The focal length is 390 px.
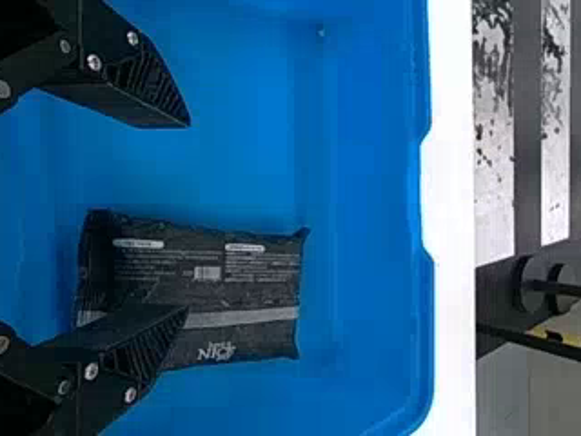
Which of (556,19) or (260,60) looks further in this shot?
(556,19)

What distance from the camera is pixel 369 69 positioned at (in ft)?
0.881

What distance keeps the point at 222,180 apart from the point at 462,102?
0.896ft

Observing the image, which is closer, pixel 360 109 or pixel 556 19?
pixel 360 109

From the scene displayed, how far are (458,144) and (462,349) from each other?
22.1 centimetres

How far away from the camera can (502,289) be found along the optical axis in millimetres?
1937

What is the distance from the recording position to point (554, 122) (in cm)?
219.3

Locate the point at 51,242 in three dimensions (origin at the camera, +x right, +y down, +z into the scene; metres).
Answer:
(-0.128, 0.013, 0.223)

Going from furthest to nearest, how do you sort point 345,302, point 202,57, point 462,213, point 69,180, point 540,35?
point 540,35 > point 462,213 > point 345,302 > point 202,57 > point 69,180

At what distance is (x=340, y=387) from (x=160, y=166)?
198mm

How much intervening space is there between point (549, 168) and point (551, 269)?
61.9 cm

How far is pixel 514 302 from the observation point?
2.022 m

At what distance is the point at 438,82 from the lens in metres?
0.373

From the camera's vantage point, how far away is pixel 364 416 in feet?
0.853

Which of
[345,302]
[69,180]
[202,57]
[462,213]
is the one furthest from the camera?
[462,213]

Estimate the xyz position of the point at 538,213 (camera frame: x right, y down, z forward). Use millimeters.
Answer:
(1412, -26, 2116)

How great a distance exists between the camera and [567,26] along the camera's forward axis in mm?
2227

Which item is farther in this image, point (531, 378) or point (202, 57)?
point (531, 378)

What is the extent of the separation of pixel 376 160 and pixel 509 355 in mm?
2170

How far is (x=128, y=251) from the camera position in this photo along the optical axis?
0.743 ft

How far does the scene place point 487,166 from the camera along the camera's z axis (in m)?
1.792

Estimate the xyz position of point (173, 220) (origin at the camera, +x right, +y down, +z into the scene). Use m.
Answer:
(-0.074, 0.002, 0.257)

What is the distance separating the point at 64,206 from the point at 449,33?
0.370 meters
